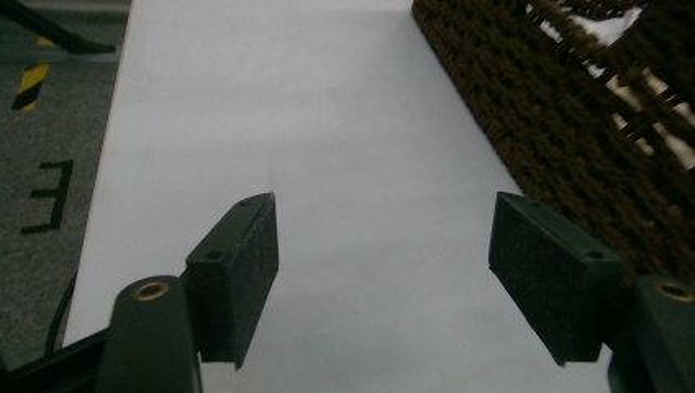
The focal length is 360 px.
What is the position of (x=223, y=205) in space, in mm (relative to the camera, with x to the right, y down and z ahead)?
(-57, 4, 164)

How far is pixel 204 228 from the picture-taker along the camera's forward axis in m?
0.157

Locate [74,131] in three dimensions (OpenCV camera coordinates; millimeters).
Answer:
(-754, -179, 972)

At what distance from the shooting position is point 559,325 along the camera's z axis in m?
0.073

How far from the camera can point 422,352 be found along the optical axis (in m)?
0.141

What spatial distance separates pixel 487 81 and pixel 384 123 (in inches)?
2.61

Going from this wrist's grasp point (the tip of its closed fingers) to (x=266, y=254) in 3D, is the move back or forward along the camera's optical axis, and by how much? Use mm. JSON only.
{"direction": "back", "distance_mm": 22}

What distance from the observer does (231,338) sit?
0.070 meters

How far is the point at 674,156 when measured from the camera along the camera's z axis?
0.422ft

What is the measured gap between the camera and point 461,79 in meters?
0.233

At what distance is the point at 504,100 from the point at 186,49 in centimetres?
19.4

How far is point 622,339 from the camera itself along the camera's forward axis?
65 mm

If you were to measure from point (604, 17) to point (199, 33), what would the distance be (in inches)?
13.63

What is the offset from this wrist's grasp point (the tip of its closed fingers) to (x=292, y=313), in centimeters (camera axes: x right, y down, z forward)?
(-3.2, 3.9, 2.9)

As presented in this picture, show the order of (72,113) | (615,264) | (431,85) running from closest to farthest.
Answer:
1. (615,264)
2. (431,85)
3. (72,113)

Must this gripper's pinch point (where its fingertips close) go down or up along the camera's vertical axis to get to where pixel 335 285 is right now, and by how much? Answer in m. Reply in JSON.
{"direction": "down", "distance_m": 0.030}

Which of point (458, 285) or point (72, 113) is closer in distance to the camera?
point (458, 285)

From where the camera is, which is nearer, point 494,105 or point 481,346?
point 481,346

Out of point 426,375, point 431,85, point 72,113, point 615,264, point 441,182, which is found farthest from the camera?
point 72,113

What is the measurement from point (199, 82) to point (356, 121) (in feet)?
0.310

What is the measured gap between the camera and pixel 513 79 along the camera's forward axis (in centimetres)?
19.1

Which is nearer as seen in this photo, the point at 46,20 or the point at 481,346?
the point at 481,346

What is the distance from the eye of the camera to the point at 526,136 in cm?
18.7

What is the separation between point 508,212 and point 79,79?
1370 millimetres

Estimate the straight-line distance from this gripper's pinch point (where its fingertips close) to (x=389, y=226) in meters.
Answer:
0.060

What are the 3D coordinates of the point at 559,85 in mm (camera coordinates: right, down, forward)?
(99, -52, 166)

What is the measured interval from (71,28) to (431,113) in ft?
4.930
